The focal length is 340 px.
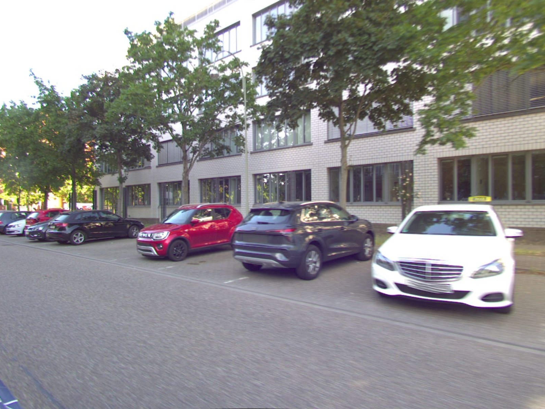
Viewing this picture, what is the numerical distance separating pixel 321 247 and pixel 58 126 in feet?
72.4

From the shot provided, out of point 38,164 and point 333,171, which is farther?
point 38,164

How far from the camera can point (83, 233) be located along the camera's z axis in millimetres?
14258

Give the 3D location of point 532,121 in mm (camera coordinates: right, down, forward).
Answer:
(10100, -3137, 13829)

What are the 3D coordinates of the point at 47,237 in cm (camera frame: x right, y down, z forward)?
(-954, 135, 1386)

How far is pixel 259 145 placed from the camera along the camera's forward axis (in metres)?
23.1

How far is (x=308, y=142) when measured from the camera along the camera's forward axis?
66.7 feet

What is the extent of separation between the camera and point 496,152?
14.7m

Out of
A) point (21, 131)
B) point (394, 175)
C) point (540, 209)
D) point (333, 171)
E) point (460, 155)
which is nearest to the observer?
point (540, 209)

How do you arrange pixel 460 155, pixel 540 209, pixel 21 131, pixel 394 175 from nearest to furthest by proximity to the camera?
pixel 540 209, pixel 460 155, pixel 394 175, pixel 21 131

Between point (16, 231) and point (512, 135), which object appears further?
point (16, 231)

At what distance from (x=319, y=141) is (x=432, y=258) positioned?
1537 centimetres

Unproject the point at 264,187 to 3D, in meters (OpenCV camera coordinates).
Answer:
(-0.53, -1.07, 22.74)

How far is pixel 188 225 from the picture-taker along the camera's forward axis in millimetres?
9890

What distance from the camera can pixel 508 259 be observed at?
4.74 meters

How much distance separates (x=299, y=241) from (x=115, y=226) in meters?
11.7

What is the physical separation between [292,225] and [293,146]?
1458cm

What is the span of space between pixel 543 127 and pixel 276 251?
13.0m

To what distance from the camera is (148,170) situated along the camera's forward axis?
3048cm

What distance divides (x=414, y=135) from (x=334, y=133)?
14.0 ft

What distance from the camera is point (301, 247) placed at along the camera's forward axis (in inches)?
263

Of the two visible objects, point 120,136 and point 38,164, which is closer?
point 120,136

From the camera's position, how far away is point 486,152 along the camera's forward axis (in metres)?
14.8
